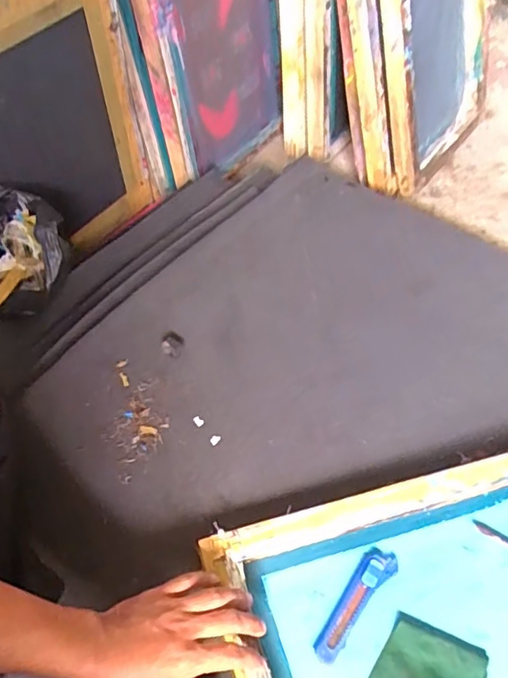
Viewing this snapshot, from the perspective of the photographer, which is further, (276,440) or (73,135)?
(73,135)

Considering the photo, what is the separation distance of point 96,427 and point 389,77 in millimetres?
772

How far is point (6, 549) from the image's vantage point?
53.3 centimetres

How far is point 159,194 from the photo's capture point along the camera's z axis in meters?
1.041

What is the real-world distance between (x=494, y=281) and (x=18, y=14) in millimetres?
723

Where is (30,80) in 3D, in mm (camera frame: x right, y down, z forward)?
(-299, -343, 721)

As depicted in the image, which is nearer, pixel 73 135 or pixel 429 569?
pixel 429 569

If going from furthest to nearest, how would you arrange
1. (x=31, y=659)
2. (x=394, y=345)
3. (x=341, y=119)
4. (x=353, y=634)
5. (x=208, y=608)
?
1. (x=341, y=119)
2. (x=394, y=345)
3. (x=353, y=634)
4. (x=208, y=608)
5. (x=31, y=659)

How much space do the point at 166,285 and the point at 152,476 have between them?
0.275 m

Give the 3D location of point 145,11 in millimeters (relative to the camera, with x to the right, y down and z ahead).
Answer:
(-163, -483, 824)

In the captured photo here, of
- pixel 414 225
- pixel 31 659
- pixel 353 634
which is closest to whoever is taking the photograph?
pixel 31 659

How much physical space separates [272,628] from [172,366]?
0.331 meters

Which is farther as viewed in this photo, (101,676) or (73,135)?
(73,135)

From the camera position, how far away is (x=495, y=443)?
26.58 inches

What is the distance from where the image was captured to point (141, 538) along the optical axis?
583 millimetres

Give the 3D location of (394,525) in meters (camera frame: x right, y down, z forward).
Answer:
(0.156, 0.211, 0.619)

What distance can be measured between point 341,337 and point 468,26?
2.530 feet

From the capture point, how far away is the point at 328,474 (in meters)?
0.643

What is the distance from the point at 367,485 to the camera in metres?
0.630

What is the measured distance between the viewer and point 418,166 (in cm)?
111.8

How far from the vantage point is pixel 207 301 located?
768 millimetres

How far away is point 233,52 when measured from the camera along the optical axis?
100.2 cm

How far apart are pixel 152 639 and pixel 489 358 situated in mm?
548
